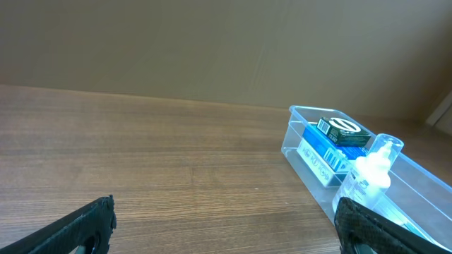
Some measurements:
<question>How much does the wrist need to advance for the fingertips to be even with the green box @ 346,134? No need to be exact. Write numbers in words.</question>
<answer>Two hundred seventy-three millimetres</answer>
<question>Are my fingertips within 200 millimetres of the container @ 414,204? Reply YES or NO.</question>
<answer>NO</answer>
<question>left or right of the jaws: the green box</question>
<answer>Right</answer>
